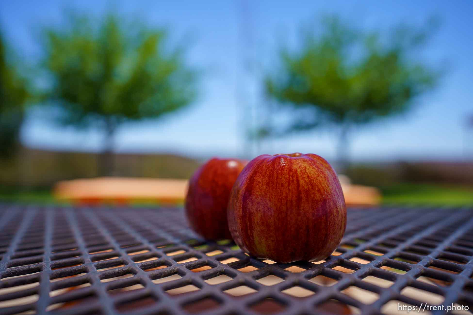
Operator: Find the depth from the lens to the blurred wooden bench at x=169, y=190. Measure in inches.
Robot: Its depth is about 89.8 in.
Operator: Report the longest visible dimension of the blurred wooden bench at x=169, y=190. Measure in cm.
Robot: It measures roughly 199.3 cm.
